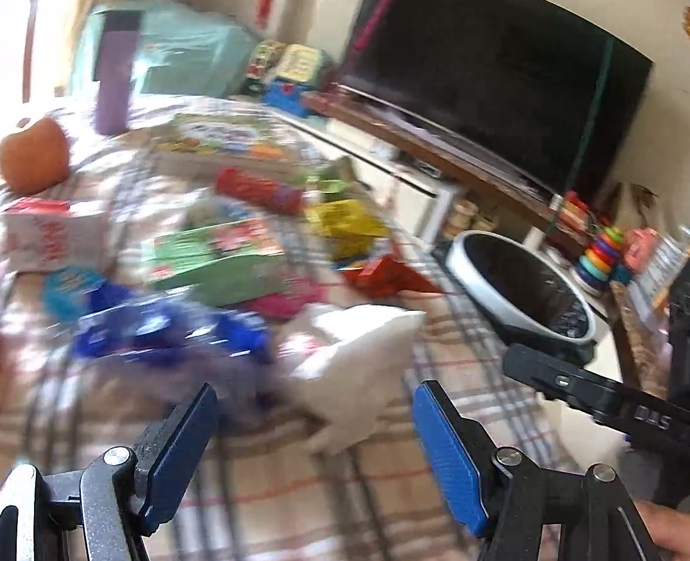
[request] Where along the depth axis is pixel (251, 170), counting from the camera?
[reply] 396 mm
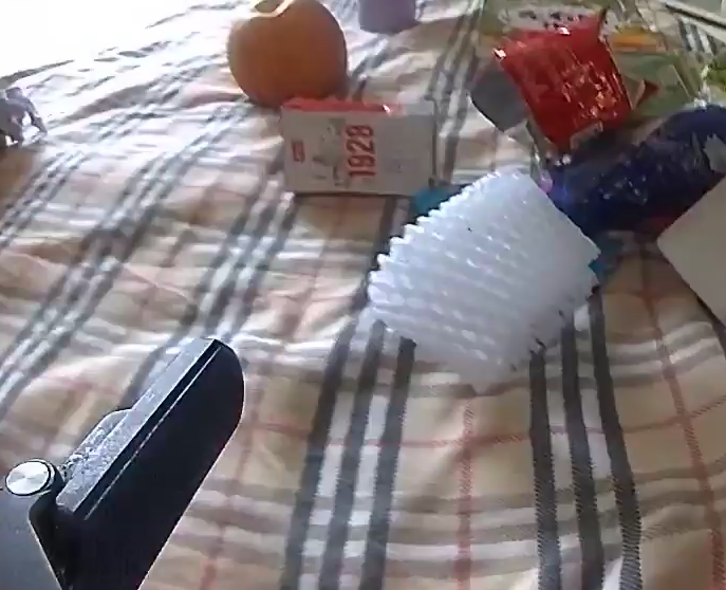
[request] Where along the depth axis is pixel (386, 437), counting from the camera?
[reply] 234 mm
